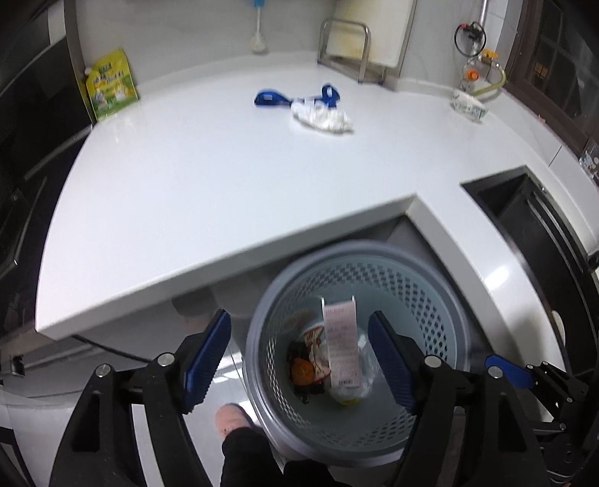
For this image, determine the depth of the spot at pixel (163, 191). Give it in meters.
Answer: The camera is 0.229 m from the spot at pixel (163, 191).
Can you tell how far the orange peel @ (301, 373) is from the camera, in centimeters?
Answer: Its depth is about 36.2 cm.
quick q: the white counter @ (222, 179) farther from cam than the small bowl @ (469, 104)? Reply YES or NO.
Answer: NO.
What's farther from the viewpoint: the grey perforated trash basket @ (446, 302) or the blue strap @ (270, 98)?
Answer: That would be the blue strap.
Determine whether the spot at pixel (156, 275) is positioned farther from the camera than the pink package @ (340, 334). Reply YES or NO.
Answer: NO.
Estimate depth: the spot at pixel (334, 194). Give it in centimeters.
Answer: It's about 23.6 cm away.
